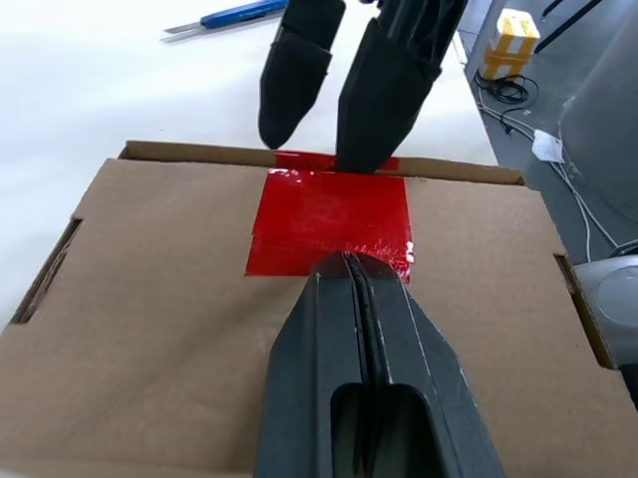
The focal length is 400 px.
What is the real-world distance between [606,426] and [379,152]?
0.093m

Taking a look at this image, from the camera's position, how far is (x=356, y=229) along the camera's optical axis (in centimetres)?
11.3

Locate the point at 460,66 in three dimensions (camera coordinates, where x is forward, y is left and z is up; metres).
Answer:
(0.282, -0.102, 0.126)

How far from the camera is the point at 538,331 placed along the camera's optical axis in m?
0.097

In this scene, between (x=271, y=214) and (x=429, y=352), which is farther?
(x=271, y=214)

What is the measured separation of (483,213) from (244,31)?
0.883 feet

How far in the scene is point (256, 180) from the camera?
121mm

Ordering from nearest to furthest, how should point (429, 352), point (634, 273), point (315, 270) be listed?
1. point (429, 352)
2. point (315, 270)
3. point (634, 273)

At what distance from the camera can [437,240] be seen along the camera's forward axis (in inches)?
4.41

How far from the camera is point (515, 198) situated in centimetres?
12.2

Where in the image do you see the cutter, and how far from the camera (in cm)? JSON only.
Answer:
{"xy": [228, 15], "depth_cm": 30.8}

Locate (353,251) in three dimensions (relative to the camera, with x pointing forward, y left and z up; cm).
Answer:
(10.9, -1.0, -0.3)

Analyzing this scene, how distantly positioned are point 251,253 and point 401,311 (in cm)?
5.1

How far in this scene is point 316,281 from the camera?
7.7 cm

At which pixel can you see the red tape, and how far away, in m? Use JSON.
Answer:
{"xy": [329, 213], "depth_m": 0.116}

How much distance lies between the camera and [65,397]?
8.2cm

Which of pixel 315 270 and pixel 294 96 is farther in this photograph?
pixel 294 96

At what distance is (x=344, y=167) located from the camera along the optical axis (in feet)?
0.429

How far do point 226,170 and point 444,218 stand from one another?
0.068 metres
